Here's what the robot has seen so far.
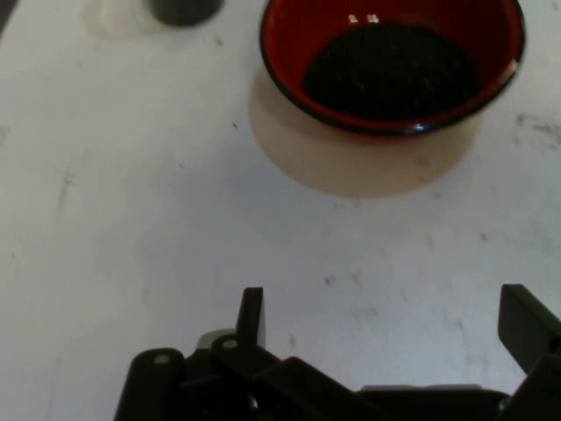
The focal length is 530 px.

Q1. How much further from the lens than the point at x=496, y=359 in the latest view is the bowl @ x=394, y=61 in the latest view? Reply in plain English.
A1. Close to 8.8 cm.

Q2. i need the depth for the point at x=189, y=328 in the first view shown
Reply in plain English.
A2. Maybe 30.7 cm.

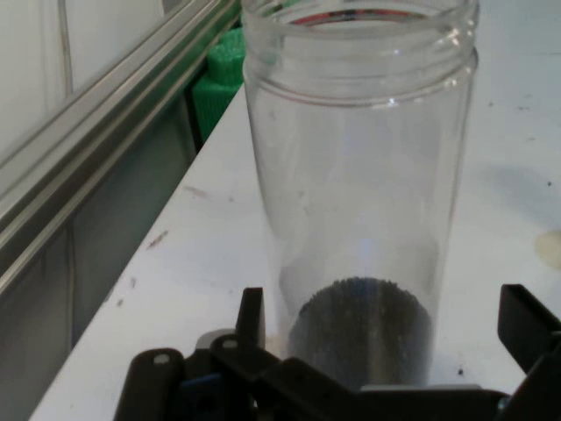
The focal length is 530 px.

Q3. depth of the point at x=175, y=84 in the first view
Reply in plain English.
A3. I'd say 39.0 cm.

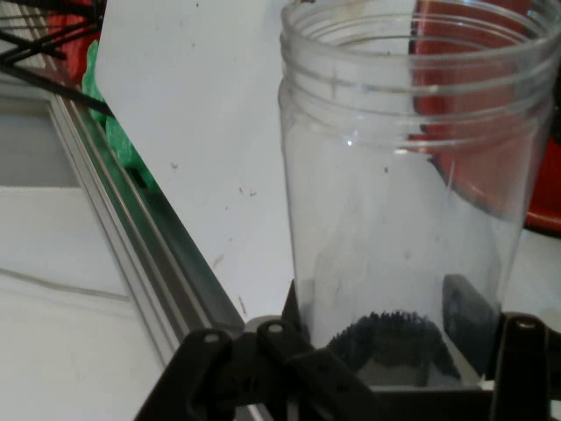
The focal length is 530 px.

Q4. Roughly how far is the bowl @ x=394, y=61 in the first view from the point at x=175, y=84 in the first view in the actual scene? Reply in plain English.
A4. My estimate is 15.8 cm.

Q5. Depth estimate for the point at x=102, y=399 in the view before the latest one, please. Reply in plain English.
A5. Looks like 25.4 cm.

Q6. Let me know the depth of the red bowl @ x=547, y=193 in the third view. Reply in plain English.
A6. It's about 20.4 cm away.

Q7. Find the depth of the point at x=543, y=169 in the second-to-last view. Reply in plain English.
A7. Somewhere near 37.1 cm.

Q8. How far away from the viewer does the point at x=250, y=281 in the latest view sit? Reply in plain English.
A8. The point at x=250, y=281 in the latest view sits about 44.0 cm away.

